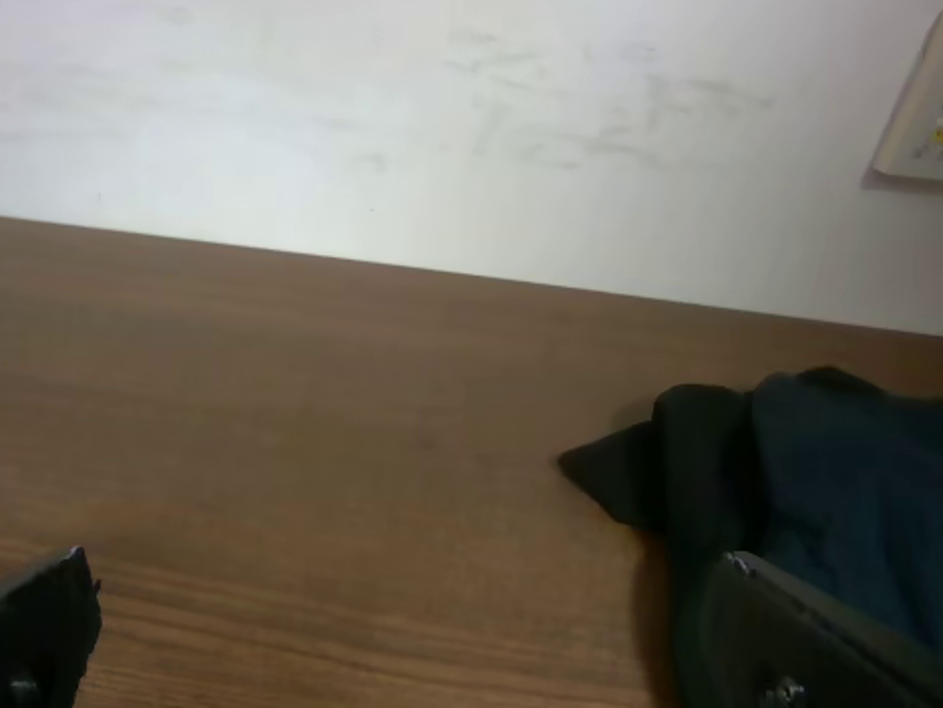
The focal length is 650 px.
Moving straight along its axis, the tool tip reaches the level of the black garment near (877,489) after 18 centimeters.
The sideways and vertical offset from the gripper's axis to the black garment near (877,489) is 22 centimeters right and 12 centimeters down.
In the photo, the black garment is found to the right of the gripper.
